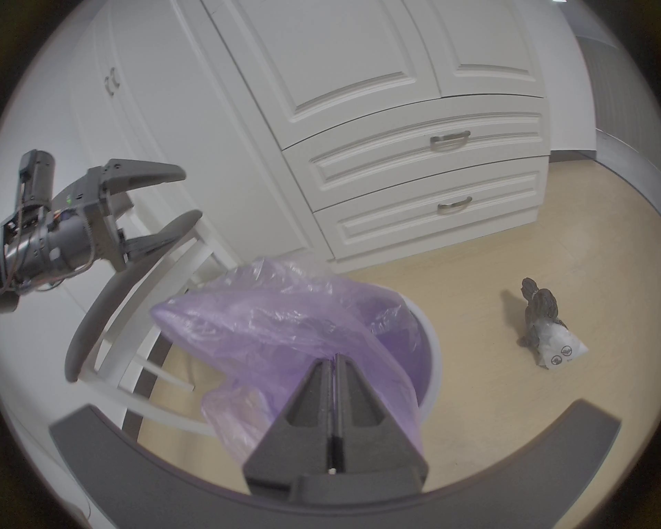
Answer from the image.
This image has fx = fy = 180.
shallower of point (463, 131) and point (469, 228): point (463, 131)
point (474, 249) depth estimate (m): 0.491
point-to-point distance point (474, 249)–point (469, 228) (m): 0.070
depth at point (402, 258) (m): 0.592
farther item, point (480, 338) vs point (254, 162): point (254, 162)
